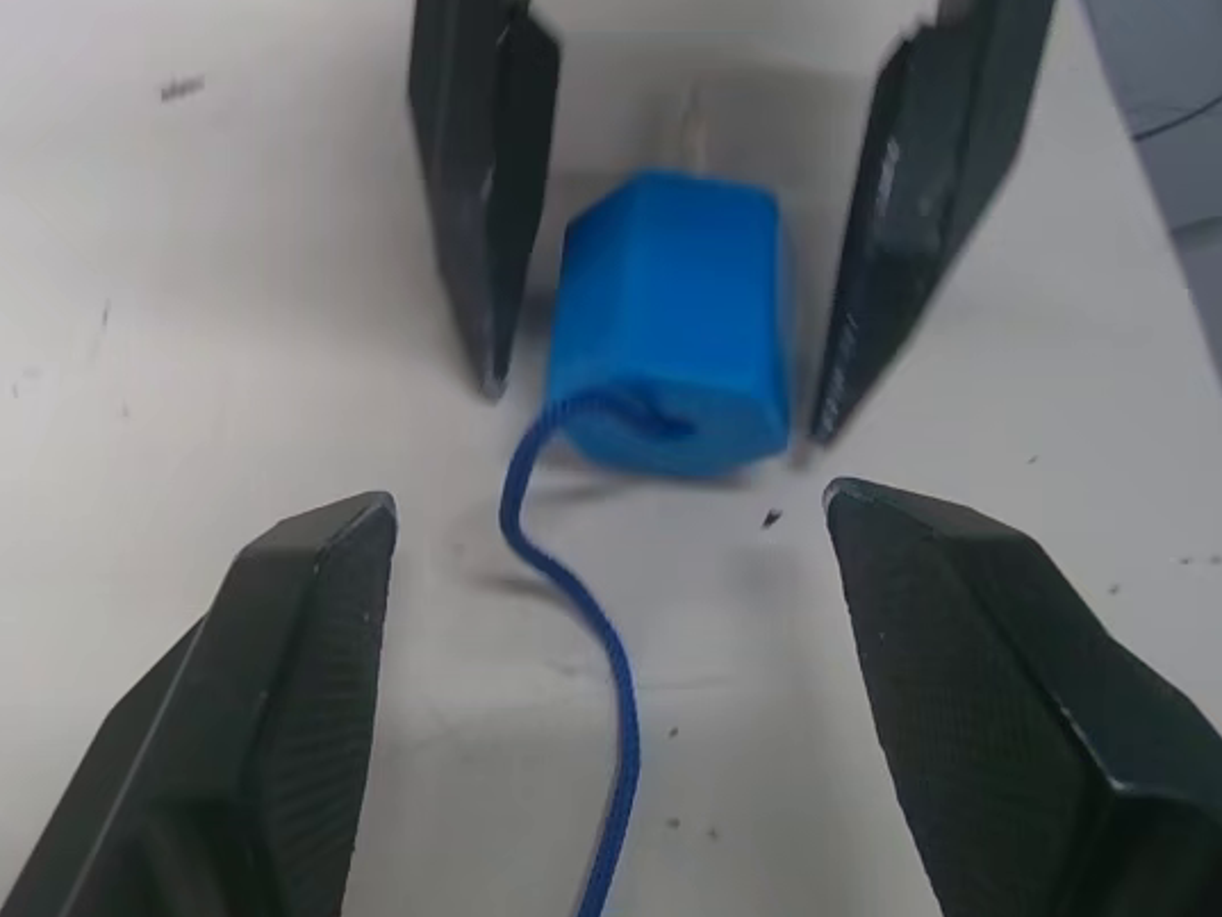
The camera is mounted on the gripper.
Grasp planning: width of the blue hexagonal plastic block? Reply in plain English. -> Measured across, the blue hexagonal plastic block comes to 2.8cm.
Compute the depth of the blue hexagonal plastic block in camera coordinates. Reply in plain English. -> In camera coordinates, the blue hexagonal plastic block has a depth of 10.8cm.
